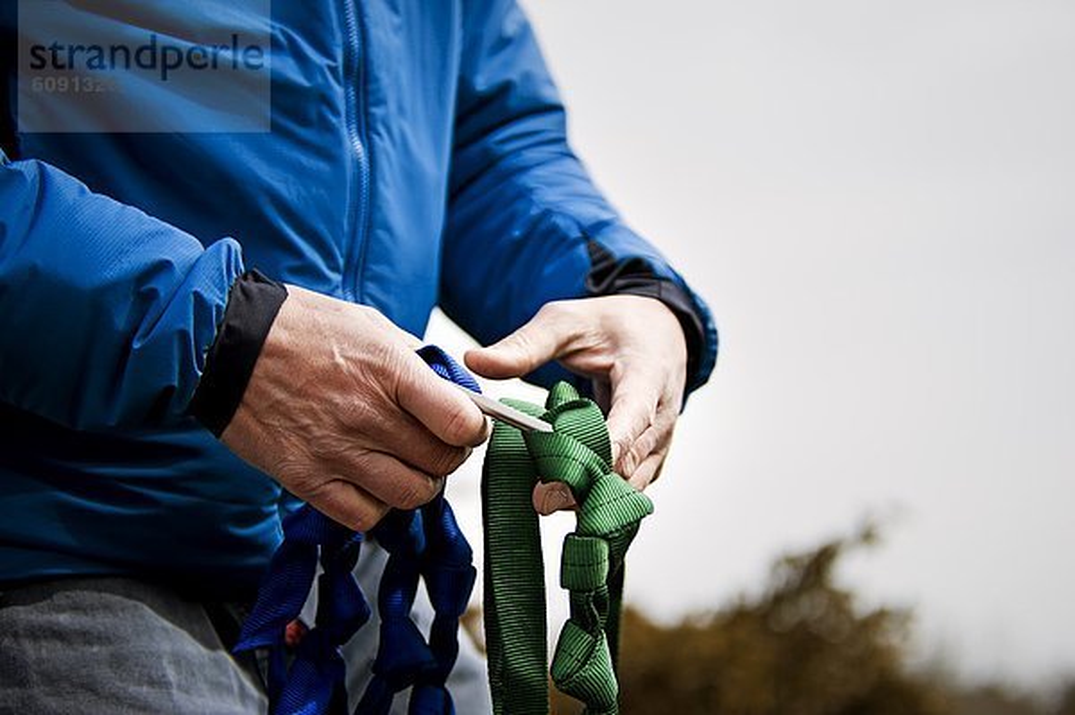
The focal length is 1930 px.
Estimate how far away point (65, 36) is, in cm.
113.5
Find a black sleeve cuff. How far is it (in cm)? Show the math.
Pixel: (235, 348)
Endpoints: (206, 427), (264, 276)
Size in pixels = √((264 - 206)² + (427 - 276)²) = 162 px
Physical size ≈ 8.5 cm
Distance from the camera = focal length · physical size / size in pixels = 1930 · 8.5 / 162 = 101.3 cm
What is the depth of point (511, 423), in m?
1.063
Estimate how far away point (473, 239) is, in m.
1.424
